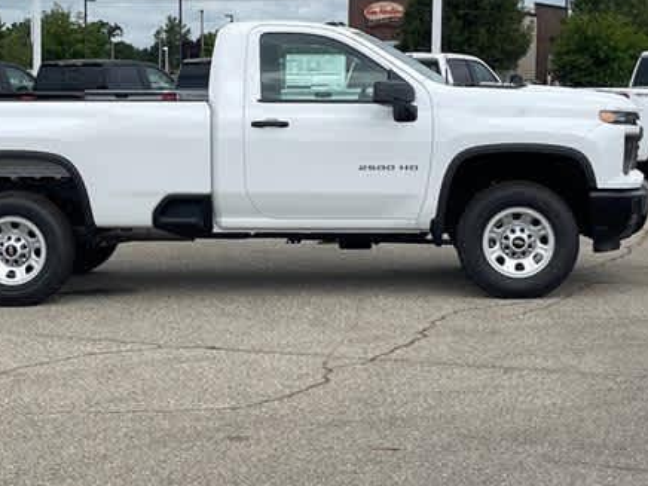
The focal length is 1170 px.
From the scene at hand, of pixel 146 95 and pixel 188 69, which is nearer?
pixel 146 95

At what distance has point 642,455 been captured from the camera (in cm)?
527

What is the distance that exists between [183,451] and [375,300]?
384 centimetres

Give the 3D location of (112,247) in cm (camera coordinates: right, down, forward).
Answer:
(-192, 4, 1053)

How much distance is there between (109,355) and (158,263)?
149 inches

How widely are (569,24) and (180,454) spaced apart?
48.7 metres

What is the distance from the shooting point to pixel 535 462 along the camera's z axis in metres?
5.16

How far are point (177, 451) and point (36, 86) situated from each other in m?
16.5

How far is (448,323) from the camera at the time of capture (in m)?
8.14

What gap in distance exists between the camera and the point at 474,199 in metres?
8.89

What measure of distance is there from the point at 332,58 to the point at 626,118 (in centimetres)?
226

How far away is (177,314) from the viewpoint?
8550 millimetres

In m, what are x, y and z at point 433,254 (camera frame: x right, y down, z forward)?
(1.06, 0.11, 11.42)

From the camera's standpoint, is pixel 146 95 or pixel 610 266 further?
pixel 610 266

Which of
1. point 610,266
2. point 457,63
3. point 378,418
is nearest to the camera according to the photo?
point 378,418

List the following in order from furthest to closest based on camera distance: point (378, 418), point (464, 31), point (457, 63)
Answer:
point (464, 31), point (457, 63), point (378, 418)

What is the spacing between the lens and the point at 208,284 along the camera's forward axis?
387 inches

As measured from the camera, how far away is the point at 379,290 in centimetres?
947

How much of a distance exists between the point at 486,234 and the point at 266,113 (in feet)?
6.19

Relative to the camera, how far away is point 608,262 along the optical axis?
428 inches

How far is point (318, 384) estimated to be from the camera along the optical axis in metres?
6.51

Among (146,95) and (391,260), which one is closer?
(146,95)

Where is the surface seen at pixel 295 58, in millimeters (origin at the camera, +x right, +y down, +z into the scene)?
(-221, -1408, 8867)
